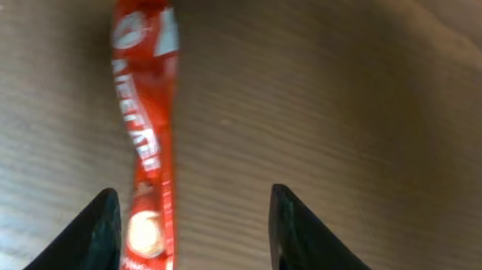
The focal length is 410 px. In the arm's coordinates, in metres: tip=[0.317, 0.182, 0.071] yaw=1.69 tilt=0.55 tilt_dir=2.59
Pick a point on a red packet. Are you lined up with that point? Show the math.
Red packet: at (144, 26)
Going straight down, the gripper lands at: (120, 157)
Offset right in the picture ≈ 0.005 m
Offset up in the picture ≈ 0.054 m
Picture right, in the arm's axes = (cos(yaw), sin(yaw)) = (cos(1.69), sin(1.69)) = (-0.119, 0.993)
Picture up, in the arm's axes = (-sin(yaw), cos(yaw)) = (-0.993, -0.119)
Move = offset right × picture right + offset up × picture up = 0.005 × (-0.119, 0.993) + 0.054 × (-0.993, -0.119) = (-0.054, -0.001) m
Target = tip + move = (0.317, 0.182) + (-0.054, -0.001) = (0.263, 0.181) m
Distance to move = √((-0.054)² + (-0.001)²) = 0.054 m
Lined up (within 0.02 m)? 0.054 ≥ 0.02, so no
